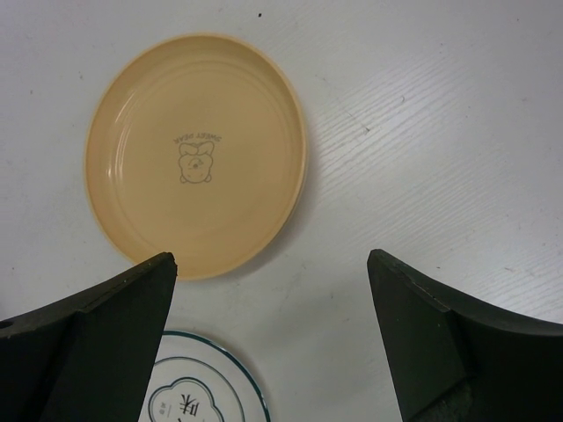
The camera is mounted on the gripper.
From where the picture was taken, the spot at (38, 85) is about 13.6 inches away.
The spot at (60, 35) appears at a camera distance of 13.4 inches.
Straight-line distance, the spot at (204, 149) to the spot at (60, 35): 7.9 inches.
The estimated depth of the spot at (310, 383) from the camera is 11.8 inches.
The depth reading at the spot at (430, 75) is 10.8 inches.
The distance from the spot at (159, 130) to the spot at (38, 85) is 6.2 inches.
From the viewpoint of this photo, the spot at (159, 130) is 11.9 inches away.
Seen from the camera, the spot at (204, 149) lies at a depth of 11.6 inches.
